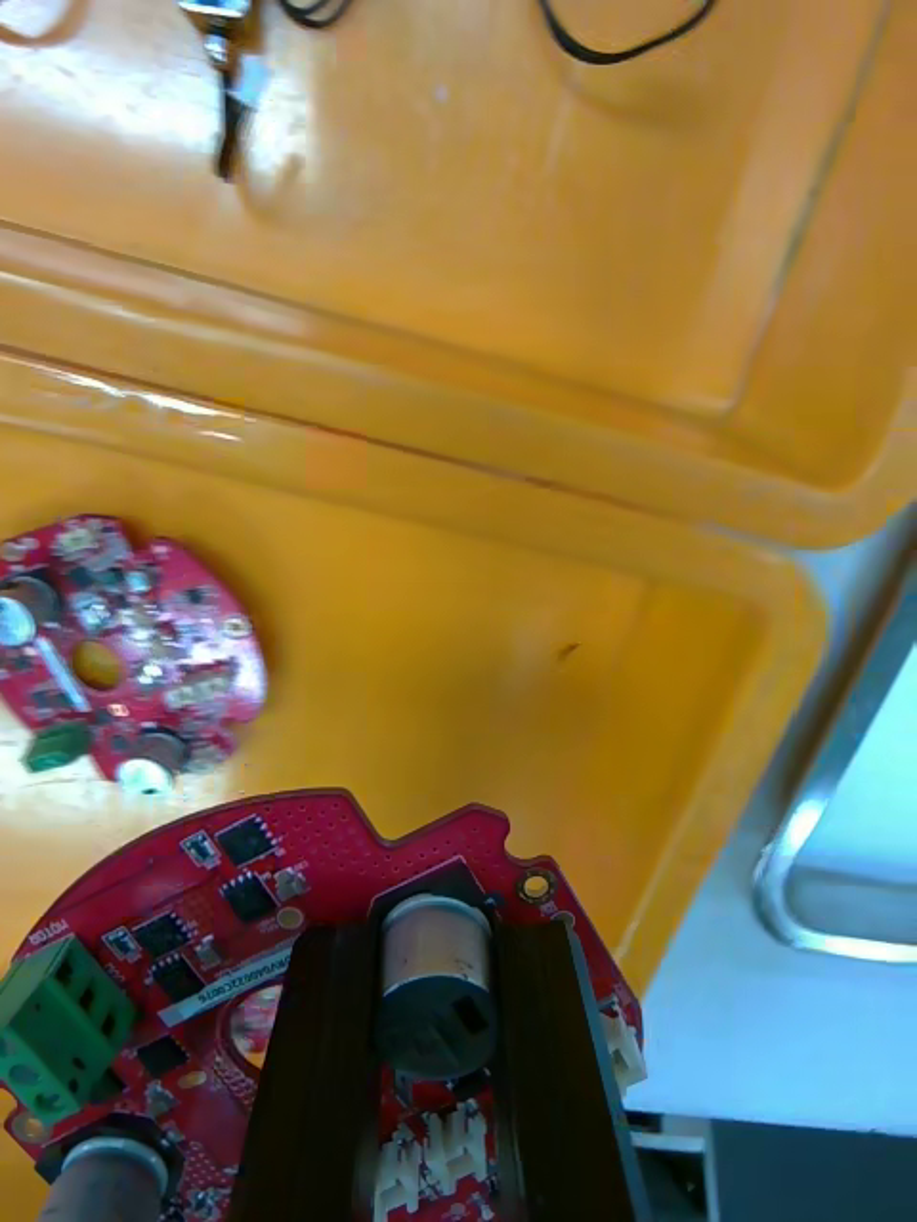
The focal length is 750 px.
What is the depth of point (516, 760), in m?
0.270
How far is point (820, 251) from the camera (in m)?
0.204
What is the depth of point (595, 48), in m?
0.190
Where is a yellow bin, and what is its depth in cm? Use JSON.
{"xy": [726, 270], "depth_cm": 21.3}
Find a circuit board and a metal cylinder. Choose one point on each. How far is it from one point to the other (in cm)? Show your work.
Circuit board: at (182, 659), depth ≈ 22.9 cm
Metal cylinder: at (27, 596), depth ≈ 21.4 cm
Gap across the image ≈ 4.4 cm
Depth gap = 22.9 - 21.4 = 1.5 cm
Straight-line distance = √(gap across the image² + depth gap²) = √(4.4² + 1.5²) = 4.6 cm
